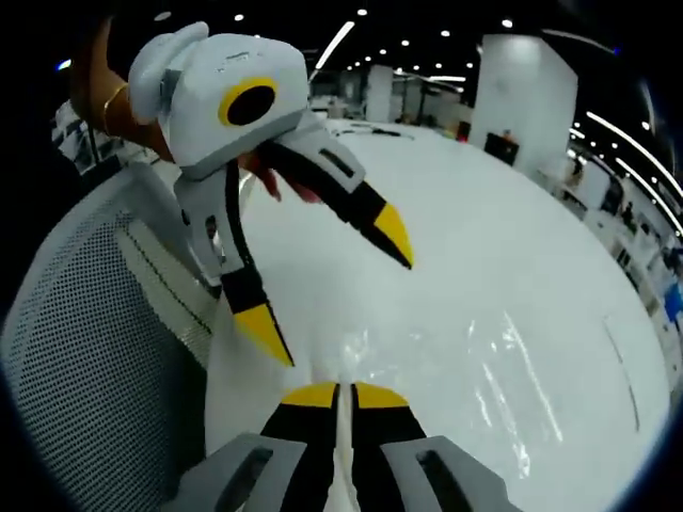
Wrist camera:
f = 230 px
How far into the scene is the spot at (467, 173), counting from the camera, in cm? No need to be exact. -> It's roughly 58 centimetres from the lens.
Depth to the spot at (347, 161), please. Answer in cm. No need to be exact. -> About 13 centimetres.
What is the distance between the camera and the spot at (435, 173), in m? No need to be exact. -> Its depth is about 0.52 metres.
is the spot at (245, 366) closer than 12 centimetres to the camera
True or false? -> false
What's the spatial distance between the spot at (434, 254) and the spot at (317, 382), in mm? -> Somewhere around 207 millimetres.
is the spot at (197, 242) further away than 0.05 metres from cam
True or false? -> true
